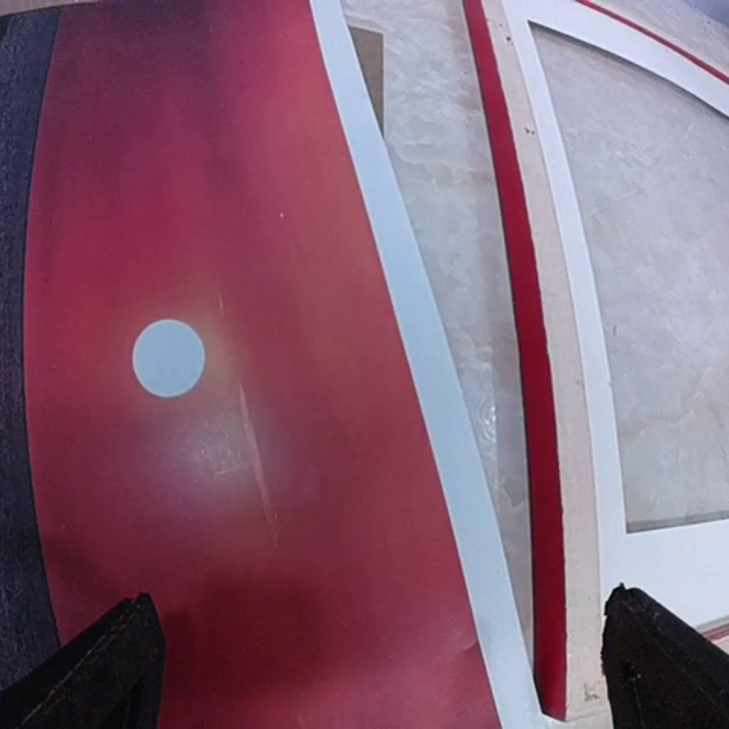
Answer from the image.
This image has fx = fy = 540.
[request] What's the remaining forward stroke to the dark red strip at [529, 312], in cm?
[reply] 13 cm
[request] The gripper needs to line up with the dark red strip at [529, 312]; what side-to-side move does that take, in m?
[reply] Right 0.06 m
